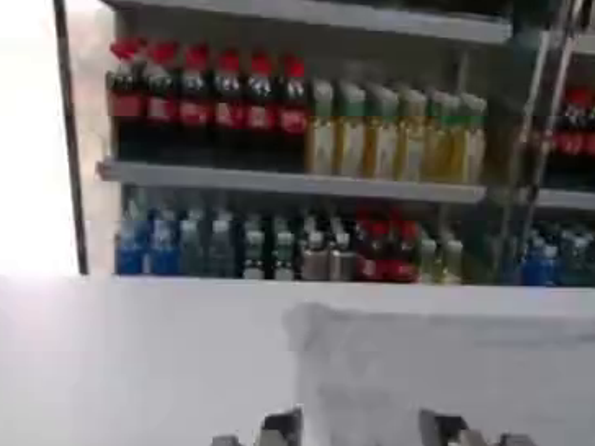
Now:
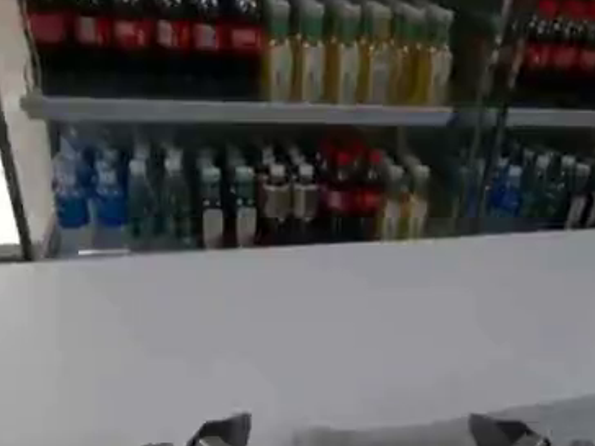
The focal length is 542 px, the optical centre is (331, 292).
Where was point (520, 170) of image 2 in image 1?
[556, 249]
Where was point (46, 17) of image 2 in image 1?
[125, 98]
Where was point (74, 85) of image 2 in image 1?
[143, 154]
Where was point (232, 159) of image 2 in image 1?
[276, 225]
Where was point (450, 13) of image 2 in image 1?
[483, 102]
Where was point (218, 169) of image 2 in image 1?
[262, 232]
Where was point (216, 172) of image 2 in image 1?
[259, 235]
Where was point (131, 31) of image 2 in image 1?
[194, 111]
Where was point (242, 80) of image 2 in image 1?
[289, 155]
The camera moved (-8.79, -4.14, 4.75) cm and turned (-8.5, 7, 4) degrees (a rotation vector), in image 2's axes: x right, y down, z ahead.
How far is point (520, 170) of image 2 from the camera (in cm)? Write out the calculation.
Same point in image 1: (556, 249)
Lens distortion: small
With the camera's turn undone = (556, 249) rotated by (8.5, -7, -4) degrees = (480, 157)
Disparity in x = 480 − 520 = -40 px
Pixels from centre = 480 − 331 = 149 px
Depth = (focal length × move right − pixels from centre × move ahead) ÷ disparity = (542 × (-8.79) − 149 × 4.75) ÷ (-40) = (-4764.18 − 707.75) ÷ (-40) = -5471.93 ÷ (-40) = 136.8 cm
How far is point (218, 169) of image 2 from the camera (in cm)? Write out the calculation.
Same point in image 1: (262, 232)
Lens distortion: small
With the camera's turn undone = (262, 232) rotated by (8.5, -7, -4) degrees = (183, 154)
Disparity in x = 183 − 218 = -35 px
Pixels from centre = 183 − 331 = -148 px
Depth = (focal length × move right − pixels from centre × move ahead) ÷ disparity = (542 × (-8.79) − (-148) × 4.75) ÷ (-35) = (-4764.18 − (-703)) ÷ (-35) = -4061.18 ÷ (-35) = 116.0 cm
